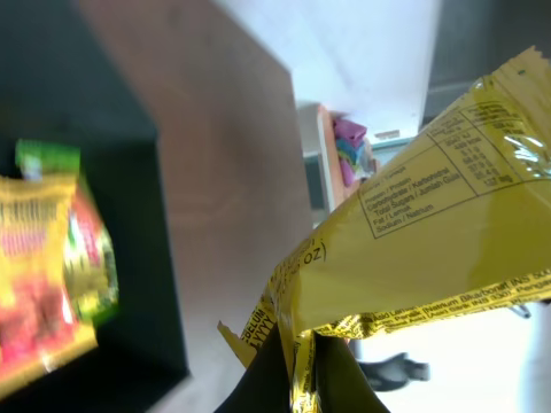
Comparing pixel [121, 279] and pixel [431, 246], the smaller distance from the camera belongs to pixel [431, 246].
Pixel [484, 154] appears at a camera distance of 7.7 centimeters.
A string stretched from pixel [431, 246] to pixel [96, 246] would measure 24.3 centimeters.
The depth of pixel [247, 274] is 58.1 centimeters.
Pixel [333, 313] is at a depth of 7.8 centimeters.
